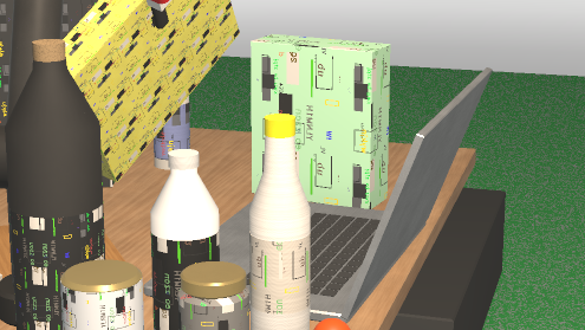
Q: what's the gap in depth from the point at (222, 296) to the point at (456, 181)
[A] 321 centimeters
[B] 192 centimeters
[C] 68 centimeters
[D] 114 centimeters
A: C
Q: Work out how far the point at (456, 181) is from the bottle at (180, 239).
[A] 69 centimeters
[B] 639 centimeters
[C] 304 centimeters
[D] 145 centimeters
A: A
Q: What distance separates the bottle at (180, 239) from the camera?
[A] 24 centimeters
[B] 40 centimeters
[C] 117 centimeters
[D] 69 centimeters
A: C
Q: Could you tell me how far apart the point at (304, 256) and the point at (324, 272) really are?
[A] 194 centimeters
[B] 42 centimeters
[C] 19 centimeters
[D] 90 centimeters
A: C
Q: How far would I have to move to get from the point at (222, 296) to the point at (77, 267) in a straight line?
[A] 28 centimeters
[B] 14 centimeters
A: B
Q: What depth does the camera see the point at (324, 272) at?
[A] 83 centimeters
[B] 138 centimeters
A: B
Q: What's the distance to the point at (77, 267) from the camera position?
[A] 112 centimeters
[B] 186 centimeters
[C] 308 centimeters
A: A
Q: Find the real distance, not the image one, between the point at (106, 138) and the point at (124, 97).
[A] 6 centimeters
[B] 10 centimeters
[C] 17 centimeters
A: A
